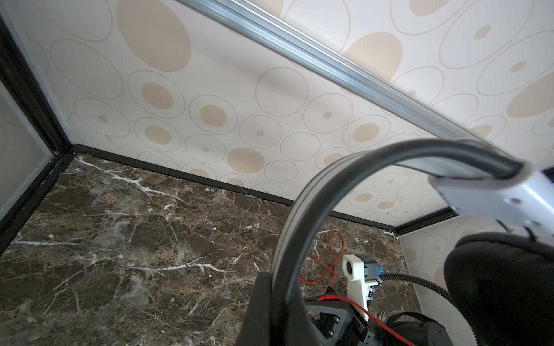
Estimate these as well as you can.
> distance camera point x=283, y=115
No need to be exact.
17 inches
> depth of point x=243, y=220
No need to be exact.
22 inches
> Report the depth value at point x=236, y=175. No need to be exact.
24 inches
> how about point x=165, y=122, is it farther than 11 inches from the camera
yes
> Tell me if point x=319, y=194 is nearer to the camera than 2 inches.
no
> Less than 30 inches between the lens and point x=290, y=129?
yes
